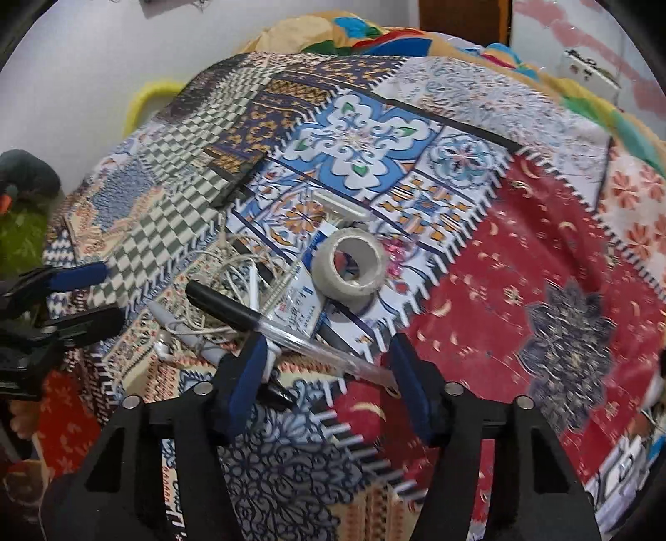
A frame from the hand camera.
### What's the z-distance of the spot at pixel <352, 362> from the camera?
approx. 13 centimeters

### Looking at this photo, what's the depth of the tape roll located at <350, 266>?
approx. 15 centimeters

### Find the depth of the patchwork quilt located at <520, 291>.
approx. 13 centimeters

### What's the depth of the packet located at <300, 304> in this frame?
approx. 14 centimeters

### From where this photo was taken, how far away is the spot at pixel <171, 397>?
approx. 14 centimeters

